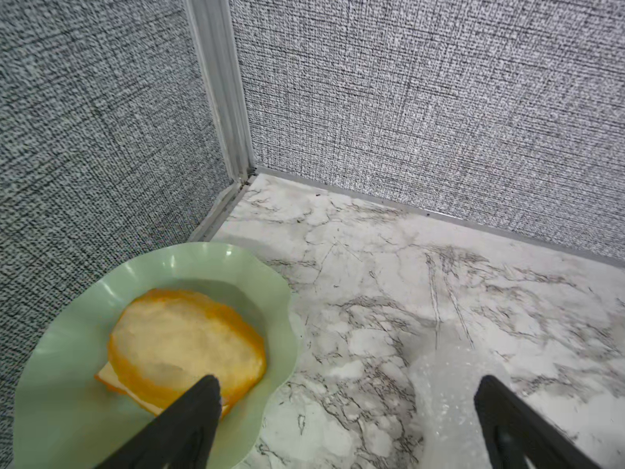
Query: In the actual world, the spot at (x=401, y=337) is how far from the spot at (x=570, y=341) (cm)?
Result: 23.8 cm
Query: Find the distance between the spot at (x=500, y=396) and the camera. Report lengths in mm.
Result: 74 mm
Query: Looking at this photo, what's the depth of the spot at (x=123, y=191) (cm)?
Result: 35.0 cm
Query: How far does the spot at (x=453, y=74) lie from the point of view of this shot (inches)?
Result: 13.6 in
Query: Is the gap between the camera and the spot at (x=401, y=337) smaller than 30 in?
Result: Yes
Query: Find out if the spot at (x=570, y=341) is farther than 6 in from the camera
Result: Yes
